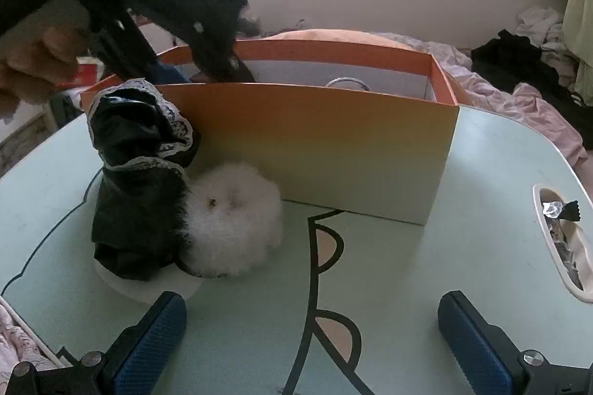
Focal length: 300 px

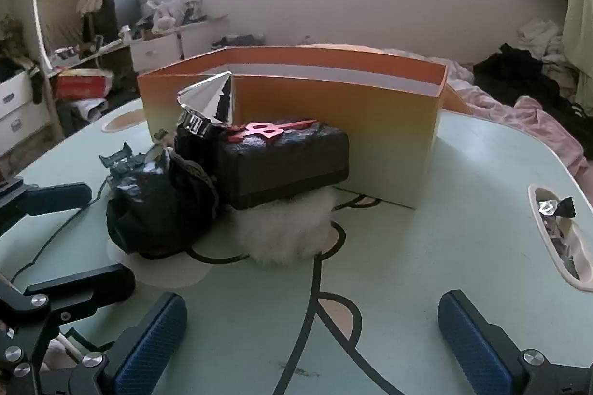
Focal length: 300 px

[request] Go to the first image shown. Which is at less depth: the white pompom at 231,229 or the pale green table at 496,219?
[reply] The white pompom is closest.
